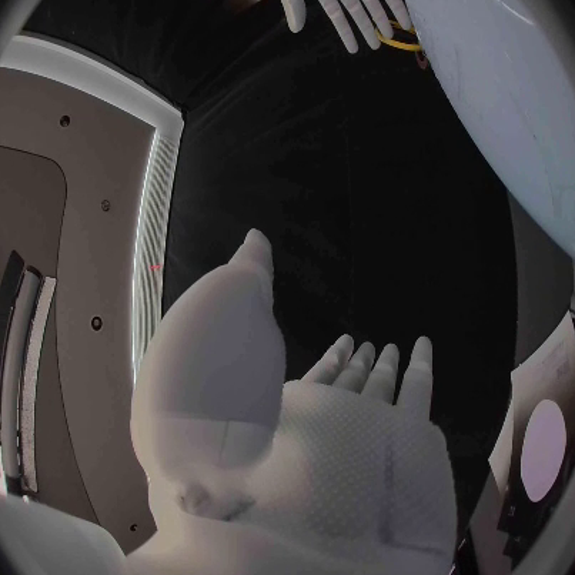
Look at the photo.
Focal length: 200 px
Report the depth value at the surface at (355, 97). 584 millimeters
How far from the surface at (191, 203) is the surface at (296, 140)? 747 millimeters
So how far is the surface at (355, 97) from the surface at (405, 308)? 647 millimeters
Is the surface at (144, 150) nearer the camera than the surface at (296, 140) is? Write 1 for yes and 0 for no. 0
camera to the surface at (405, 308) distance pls 509 millimeters
